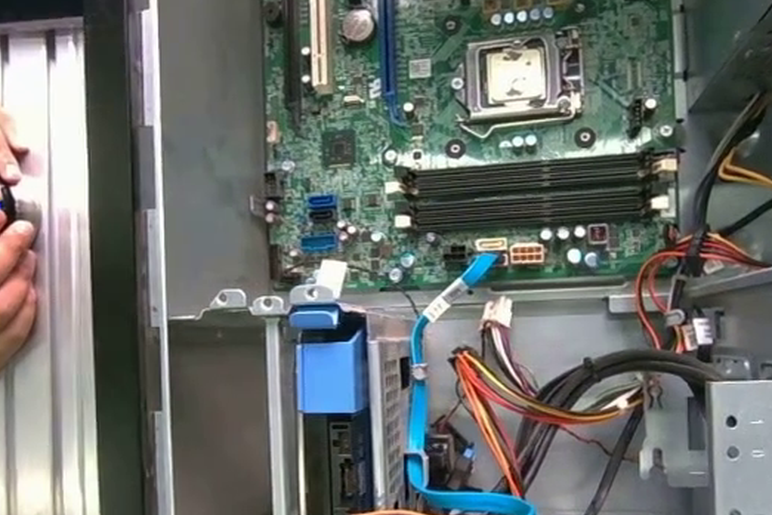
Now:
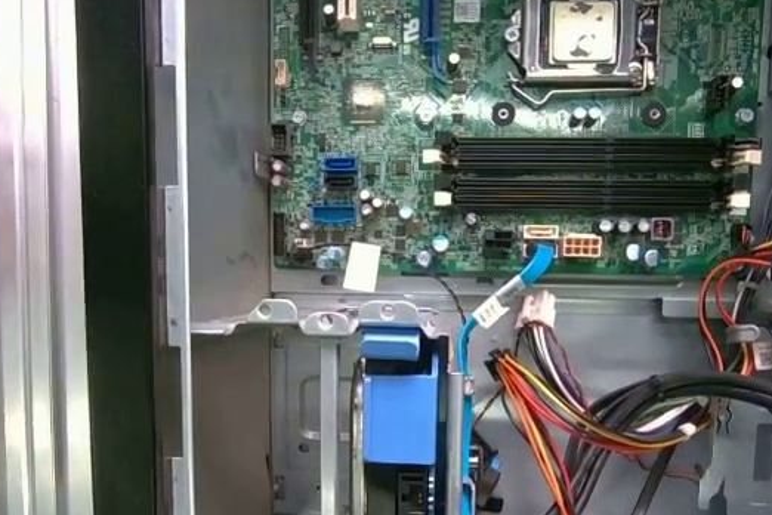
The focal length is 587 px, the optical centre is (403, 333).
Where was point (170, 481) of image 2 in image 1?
[153, 431]
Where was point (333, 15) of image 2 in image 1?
[309, 83]
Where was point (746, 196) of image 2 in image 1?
[664, 198]
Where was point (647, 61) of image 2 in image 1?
[573, 94]
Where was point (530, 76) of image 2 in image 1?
[474, 115]
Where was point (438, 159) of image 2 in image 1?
[398, 189]
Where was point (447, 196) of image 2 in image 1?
[406, 218]
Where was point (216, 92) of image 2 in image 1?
[210, 149]
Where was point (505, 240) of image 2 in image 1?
[459, 253]
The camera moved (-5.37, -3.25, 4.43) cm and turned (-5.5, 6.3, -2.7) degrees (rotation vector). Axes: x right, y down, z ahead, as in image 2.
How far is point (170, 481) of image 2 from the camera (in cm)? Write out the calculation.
Match in image 1: (153, 431)
Lens distortion: small
Without the rotation = (153, 431) rotated by (5.5, -6.3, 2.7) degrees = (73, 364)
Disparity in y = 364 − 481 = -117 px
Pixels from centre = 364 − 333 = 31 px
Depth = (focal length × move down − pixels from centre × move ahead) / disparity = (587 × (-3.25) − 31 × 4.43) / (-117) = (-1907.75 − 137.33) / (-117) = -2045.08 / (-117) = 17.5 cm
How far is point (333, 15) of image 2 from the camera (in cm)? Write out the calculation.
Match in image 1: (309, 83)
Lens distortion: small
Without the rotation = (309, 83) rotated by (5.5, -6.3, 2.7) degrees = (249, 0)
Disparity in x = 249 − 333 = -84 px
Pixels from centre = 249 − 403 = -154 px
Depth = (focal length × move right − pixels from centre × move ahead) / disparity = (587 × (-5.37) − (-154) × 4.43) / (-84) = (-3152.19 − (-682.22)) / (-84) = -2469.97 / (-84) = 29.4 cm
